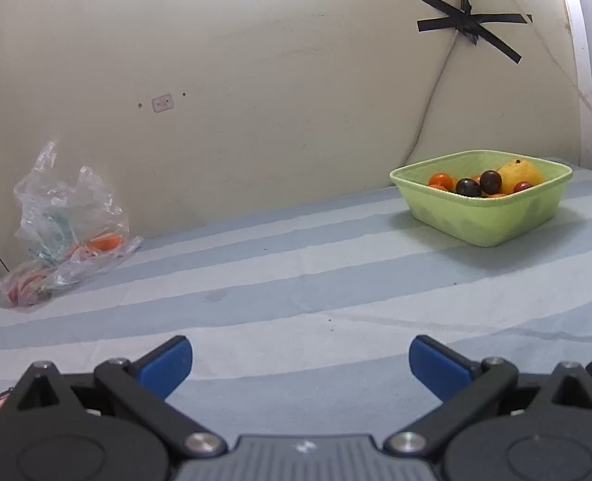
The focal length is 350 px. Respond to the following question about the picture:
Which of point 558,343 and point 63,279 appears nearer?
point 558,343

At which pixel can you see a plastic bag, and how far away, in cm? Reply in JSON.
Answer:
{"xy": [64, 222], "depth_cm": 49.2}

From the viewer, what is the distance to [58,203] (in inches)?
19.24

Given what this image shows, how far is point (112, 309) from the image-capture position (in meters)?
0.349

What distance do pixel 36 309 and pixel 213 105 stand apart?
41.0 centimetres

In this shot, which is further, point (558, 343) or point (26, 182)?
point (26, 182)

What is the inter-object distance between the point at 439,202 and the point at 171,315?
0.276 metres

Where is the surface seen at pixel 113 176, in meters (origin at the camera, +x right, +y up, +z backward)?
(-0.312, 0.112, -0.531)

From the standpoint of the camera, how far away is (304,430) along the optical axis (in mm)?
171

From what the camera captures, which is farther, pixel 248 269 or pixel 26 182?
pixel 26 182

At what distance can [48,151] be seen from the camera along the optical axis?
476 mm

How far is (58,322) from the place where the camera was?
0.348 m

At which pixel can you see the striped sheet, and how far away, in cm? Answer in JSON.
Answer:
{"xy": [297, 292], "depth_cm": 29.9}

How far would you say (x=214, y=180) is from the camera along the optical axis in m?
0.543

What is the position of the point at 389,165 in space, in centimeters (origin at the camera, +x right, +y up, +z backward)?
(14.8, 12.0, -53.5)

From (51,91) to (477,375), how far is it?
68.8 cm

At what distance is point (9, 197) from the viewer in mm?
530

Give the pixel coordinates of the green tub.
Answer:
[483, 199]

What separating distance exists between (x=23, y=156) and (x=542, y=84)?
0.973 meters

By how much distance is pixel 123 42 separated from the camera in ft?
1.449
